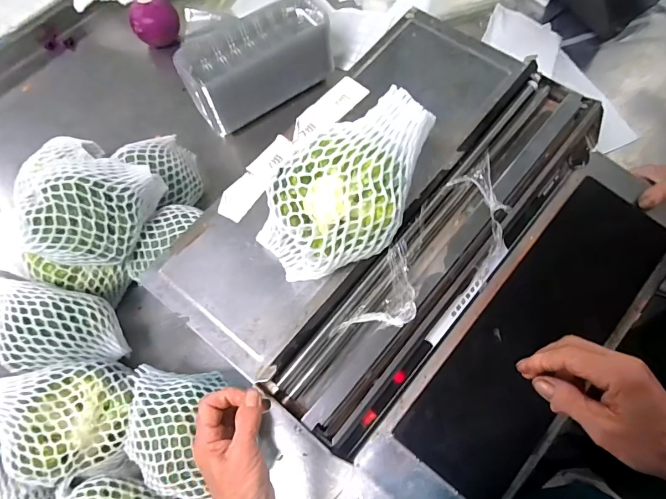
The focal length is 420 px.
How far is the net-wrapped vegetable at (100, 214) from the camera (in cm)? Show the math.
Edges: (13, 193), (165, 193)
Real span ≈ 19.1 cm
Span in the image = 165 - 13 = 152 px
Depth = focal length * real span / span in the image = 420 * 19.1 / 152 = 52.8 cm
